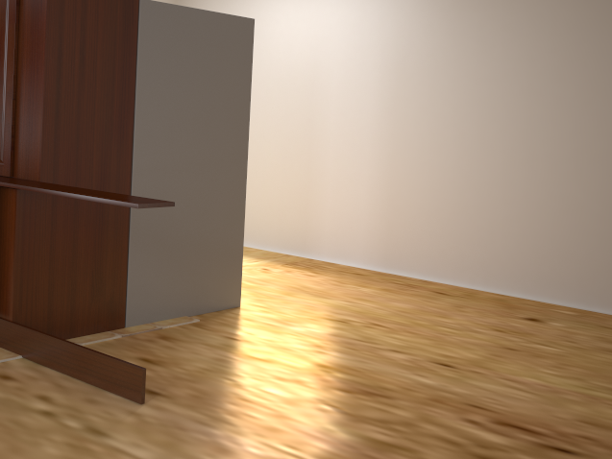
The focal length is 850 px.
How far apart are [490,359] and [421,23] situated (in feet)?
9.84

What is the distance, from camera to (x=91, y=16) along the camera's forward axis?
4.09m

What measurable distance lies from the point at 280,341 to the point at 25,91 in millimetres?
1822

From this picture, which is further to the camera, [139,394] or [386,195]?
[386,195]

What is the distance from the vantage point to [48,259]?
409 centimetres

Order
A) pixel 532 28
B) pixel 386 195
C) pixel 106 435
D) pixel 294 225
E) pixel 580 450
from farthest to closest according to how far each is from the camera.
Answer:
pixel 294 225 → pixel 386 195 → pixel 532 28 → pixel 580 450 → pixel 106 435

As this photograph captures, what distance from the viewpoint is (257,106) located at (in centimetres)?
753

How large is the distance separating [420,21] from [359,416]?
384 cm

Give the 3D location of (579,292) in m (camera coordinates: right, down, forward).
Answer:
(1.83, 0.41, 5.88)

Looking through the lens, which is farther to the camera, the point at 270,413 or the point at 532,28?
the point at 532,28

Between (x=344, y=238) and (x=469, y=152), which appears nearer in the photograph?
(x=469, y=152)

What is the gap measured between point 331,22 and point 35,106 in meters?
3.53

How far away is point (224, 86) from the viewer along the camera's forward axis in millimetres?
4899

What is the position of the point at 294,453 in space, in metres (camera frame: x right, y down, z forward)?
(-0.04, 0.78, 3.05)

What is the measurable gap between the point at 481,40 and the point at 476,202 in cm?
117

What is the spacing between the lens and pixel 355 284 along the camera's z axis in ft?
20.3

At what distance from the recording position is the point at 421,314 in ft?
17.6

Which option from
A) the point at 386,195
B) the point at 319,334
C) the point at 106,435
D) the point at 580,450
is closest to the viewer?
the point at 106,435

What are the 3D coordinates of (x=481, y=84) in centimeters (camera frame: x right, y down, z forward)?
(127, -106, 619)

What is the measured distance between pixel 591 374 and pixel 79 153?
2732mm

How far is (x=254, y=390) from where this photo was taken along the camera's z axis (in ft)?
12.1

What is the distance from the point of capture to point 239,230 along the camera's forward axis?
516cm

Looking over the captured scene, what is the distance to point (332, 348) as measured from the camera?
4.46 meters
